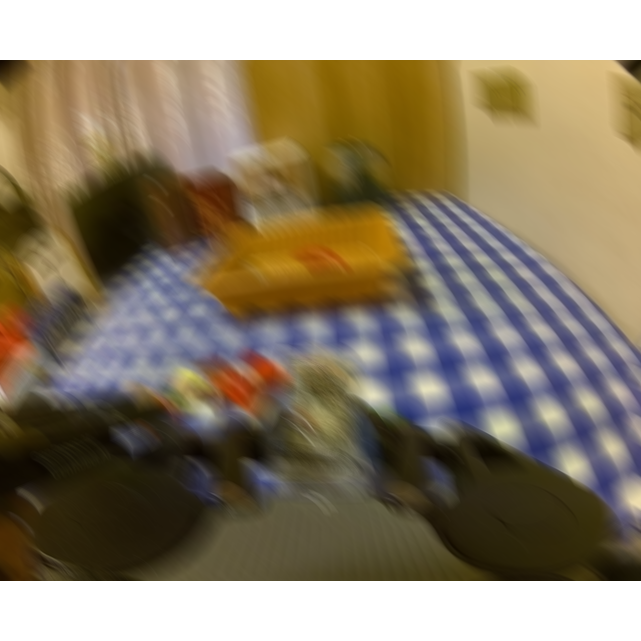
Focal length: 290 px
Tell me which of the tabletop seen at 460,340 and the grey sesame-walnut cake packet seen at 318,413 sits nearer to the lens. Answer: The grey sesame-walnut cake packet is closer to the camera.
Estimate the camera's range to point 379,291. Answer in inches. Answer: 14.4 in.
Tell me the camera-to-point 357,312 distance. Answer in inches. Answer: 14.5 in or so.
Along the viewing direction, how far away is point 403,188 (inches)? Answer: I'd say 27.3 in.
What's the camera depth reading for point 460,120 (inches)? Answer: Somewhere near 21.4 in.
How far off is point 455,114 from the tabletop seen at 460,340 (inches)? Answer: Around 25.9 in, point to point.
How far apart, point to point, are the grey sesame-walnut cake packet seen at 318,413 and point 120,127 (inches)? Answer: About 72.9 in apart.
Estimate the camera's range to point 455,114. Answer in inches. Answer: Roughly 21.7 in.
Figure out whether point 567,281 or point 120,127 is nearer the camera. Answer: Point 567,281, I think.
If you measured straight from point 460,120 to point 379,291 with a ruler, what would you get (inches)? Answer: It comes to 23.3 in.
